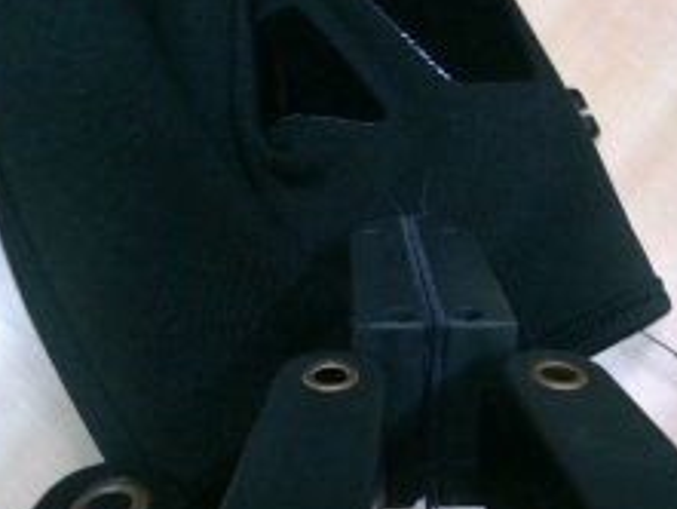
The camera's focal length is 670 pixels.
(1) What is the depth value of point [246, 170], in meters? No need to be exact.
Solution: 0.11 meters
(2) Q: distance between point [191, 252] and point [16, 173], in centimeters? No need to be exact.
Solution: 3 centimeters
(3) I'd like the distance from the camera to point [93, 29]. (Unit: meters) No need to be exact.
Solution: 0.11 meters
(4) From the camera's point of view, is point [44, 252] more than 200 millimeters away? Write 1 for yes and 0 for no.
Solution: 0
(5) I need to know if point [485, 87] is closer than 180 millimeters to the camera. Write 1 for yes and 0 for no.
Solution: 1
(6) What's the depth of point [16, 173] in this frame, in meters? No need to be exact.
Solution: 0.10 meters
